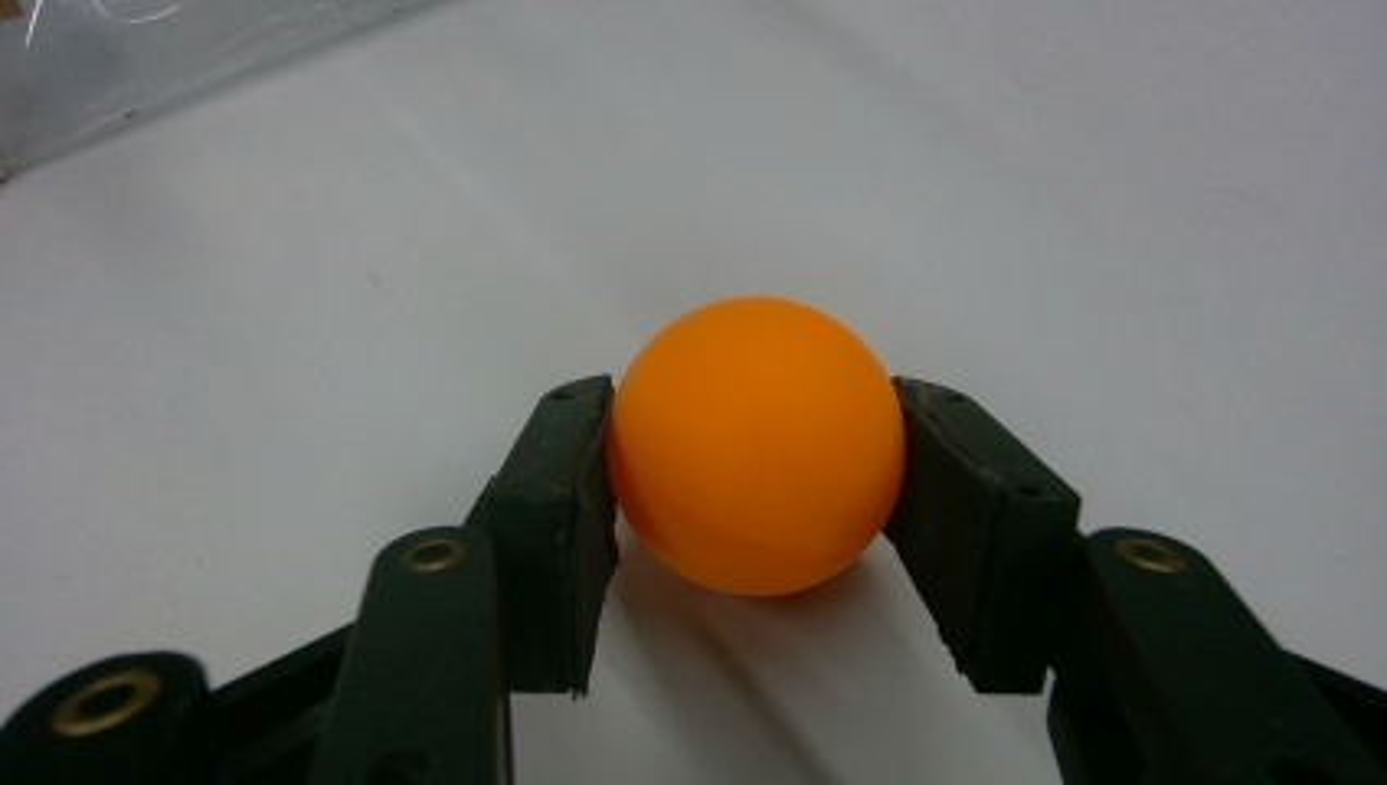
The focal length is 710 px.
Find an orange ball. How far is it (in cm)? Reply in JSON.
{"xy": [757, 426], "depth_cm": 7.0}
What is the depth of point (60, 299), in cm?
13.1
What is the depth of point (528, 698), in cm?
10.2
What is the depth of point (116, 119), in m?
0.154
